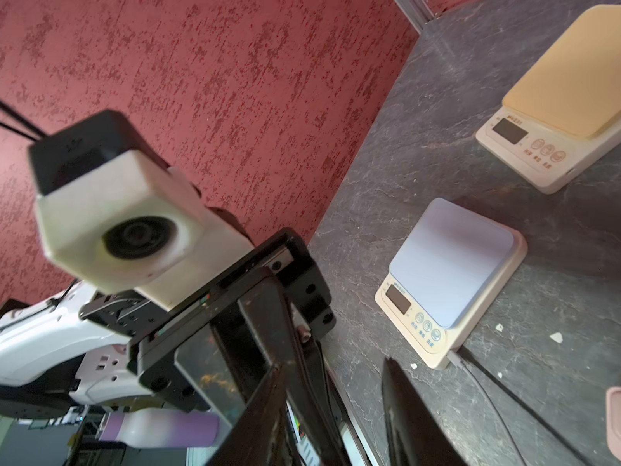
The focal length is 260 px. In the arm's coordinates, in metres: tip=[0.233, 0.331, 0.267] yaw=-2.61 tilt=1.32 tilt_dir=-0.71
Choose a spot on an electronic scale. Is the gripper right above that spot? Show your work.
Electronic scale: at (451, 274)
Going straight down, the gripper lands at: (570, 427)
Error right in the picture ≈ -0.040 m
Error up in the picture ≈ 0.139 m
Picture right, in the arm's axes = (cos(yaw), sin(yaw)) = (cos(-2.61), sin(-2.61)) = (-0.862, -0.507)
Picture up, in the arm's axes = (-sin(yaw), cos(yaw)) = (0.507, -0.862)
Move = error right · picture right + error up · picture up = -0.040 · (-0.862, -0.507) + 0.139 · (0.507, -0.862) = (0.105, -0.100) m
Target = tip + move = (0.233, 0.331) + (0.105, -0.100) = (0.338, 0.231) m
Length of the move = √(0.105² + (-0.100)²) = 0.145 m
Lined up (within 0.02 m)? 0.145 ≥ 0.02, so no
